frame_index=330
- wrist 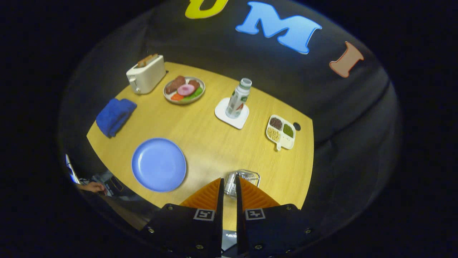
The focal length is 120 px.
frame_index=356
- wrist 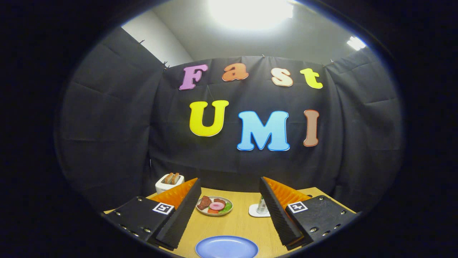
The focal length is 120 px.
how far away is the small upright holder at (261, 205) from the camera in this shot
450 mm.

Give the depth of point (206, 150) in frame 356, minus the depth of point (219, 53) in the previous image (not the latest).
338 mm.

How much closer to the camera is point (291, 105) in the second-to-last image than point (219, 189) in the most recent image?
163 mm.

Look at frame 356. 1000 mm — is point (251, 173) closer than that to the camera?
Yes.

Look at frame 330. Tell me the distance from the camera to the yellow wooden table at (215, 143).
424 mm.

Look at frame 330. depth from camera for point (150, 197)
264 mm.

